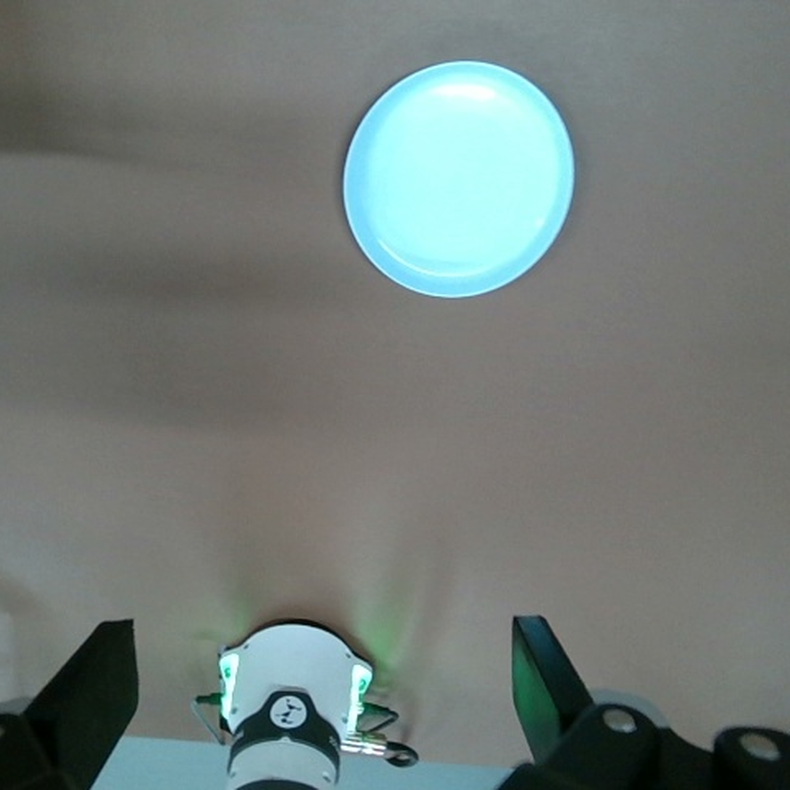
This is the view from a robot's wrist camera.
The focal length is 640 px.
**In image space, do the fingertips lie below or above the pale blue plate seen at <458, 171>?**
below

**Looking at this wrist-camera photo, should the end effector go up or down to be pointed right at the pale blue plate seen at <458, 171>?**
up

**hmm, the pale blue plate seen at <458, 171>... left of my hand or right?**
right

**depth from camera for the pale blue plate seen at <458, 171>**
52.2cm

